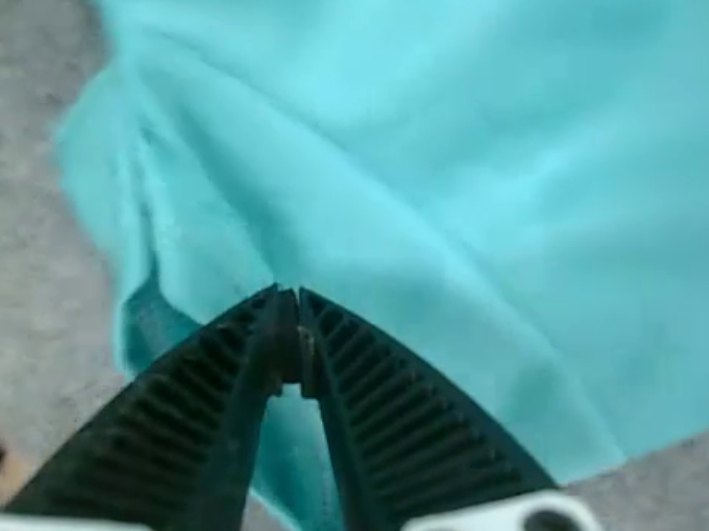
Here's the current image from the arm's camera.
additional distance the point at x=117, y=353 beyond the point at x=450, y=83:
0.9 in
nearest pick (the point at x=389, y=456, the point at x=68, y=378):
The point at x=389, y=456
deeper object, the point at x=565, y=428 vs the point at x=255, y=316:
The point at x=565, y=428
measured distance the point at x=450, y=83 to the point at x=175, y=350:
2.7 in
